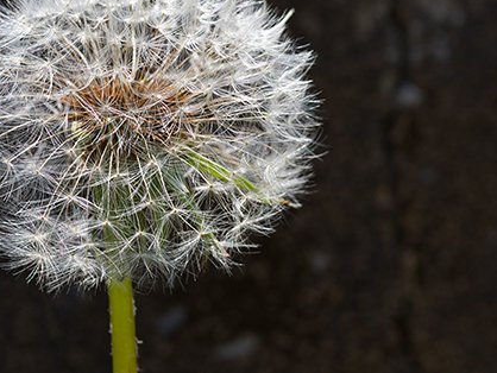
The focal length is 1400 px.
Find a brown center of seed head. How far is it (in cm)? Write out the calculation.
Position in the image: (127, 117)
Endpoints: (71, 124), (192, 113)
Apparent size = √((192 − 71)² + (124 − 113)²) = 121 px
Actual size ≈ 1.4 cm
Depth = focal length × actual size / apparent size = 1400 × 1.4 / 121 = 16.2 cm
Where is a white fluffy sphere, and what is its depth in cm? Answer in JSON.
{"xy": [129, 121], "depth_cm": 16.5}
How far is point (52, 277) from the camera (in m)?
0.164
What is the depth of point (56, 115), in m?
0.166
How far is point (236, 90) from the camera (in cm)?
17.4
